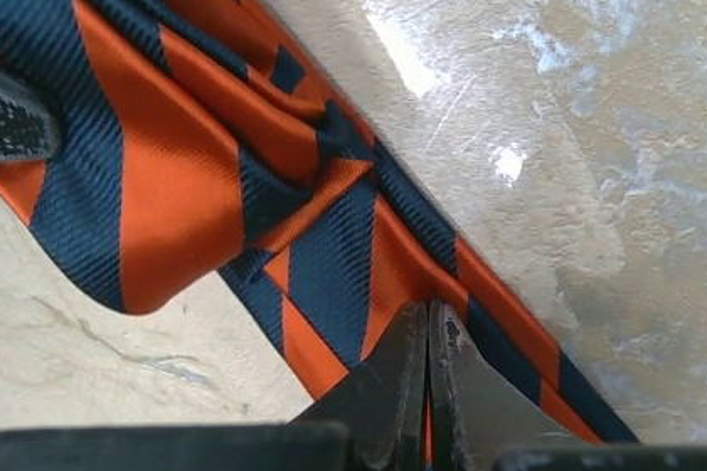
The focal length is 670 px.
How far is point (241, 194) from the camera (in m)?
0.123
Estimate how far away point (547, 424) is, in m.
0.084
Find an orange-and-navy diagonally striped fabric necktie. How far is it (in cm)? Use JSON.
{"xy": [212, 155], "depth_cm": 11.9}
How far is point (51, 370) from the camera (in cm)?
20.7
